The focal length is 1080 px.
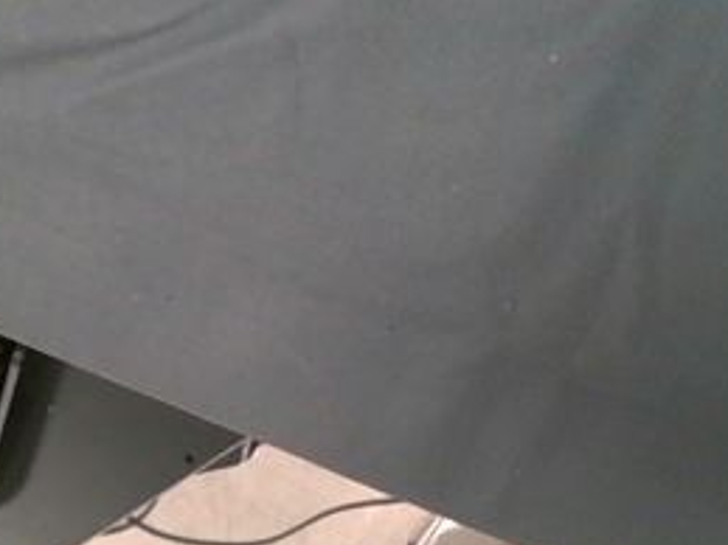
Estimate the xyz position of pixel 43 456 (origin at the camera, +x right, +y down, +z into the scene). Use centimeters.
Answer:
(-30.4, 17.4, 99.0)

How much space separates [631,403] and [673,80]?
8.3cm

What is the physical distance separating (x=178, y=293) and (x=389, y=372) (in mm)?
59

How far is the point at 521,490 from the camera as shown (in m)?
0.298

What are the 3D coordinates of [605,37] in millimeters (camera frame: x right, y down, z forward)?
(53, -51, 254)

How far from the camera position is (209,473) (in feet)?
4.675

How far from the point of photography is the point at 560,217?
0.269 m

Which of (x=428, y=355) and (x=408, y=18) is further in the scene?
(x=428, y=355)

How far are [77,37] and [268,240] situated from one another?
0.067m

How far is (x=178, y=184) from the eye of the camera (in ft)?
0.880

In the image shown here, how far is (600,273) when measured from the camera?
27.4cm

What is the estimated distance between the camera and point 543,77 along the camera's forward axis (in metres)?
0.258

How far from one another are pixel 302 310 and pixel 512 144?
6.6 centimetres

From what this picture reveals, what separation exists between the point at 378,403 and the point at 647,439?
0.071 m

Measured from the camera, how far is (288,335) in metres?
0.283

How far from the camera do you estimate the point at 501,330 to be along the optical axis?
0.280 metres

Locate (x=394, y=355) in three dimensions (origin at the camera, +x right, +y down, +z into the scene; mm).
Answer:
(8, 22, 284)

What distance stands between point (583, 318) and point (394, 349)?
48mm

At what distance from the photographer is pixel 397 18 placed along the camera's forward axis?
0.254 meters

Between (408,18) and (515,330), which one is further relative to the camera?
(515,330)
